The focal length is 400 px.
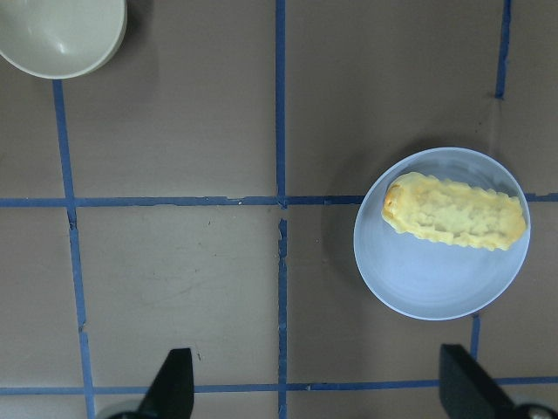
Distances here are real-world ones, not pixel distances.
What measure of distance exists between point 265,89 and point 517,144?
29.2 cm

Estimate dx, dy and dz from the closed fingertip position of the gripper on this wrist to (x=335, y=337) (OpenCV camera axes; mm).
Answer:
(54, 98, 337)

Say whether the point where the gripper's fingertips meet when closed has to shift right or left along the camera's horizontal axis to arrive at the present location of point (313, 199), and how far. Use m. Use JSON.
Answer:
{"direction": "right", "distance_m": 0.024}

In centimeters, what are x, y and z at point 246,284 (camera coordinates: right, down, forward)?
(-4.2, 8.7, 48.0)

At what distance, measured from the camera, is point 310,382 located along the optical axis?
0.508 m

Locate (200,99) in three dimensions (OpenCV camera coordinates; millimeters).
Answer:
(-88, -122, 439)

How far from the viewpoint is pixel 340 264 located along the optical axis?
1.574 feet

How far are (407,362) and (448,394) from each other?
40.2 centimetres

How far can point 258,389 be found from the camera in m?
0.507

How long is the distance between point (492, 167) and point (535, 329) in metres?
0.224

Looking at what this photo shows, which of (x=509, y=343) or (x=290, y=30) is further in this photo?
(x=509, y=343)

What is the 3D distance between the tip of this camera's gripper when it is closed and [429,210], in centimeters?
30.3

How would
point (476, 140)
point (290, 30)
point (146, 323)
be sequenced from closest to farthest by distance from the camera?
point (290, 30) < point (476, 140) < point (146, 323)

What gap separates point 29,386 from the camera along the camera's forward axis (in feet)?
1.632

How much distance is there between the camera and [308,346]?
49.8 cm

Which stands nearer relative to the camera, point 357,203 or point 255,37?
point 255,37

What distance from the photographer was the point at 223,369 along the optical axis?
50.1cm

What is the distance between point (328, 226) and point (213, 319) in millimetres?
178

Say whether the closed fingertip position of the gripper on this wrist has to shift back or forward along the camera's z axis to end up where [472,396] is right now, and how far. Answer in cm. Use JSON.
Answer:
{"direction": "back", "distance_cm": 4.0}

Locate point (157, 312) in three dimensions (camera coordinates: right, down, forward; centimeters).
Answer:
(-14.8, 12.2, 48.4)

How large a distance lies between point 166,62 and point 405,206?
0.971 feet

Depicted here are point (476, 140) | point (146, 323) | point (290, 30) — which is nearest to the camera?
point (290, 30)

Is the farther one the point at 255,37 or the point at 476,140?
the point at 476,140

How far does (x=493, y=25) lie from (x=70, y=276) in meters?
0.551

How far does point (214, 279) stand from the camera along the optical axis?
478 millimetres

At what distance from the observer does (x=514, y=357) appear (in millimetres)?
509

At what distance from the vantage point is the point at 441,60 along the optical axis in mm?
439
